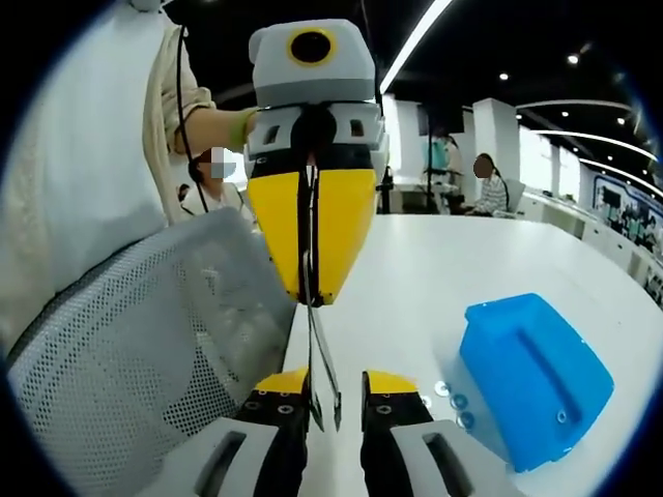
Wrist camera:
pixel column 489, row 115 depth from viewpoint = 241.4 cm.
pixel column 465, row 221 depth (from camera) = 65.5 cm.
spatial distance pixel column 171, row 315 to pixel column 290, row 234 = 16.6 cm.
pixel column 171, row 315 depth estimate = 15.2 cm.
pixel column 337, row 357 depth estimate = 20.5 cm.
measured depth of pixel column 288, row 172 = 7.9 cm.
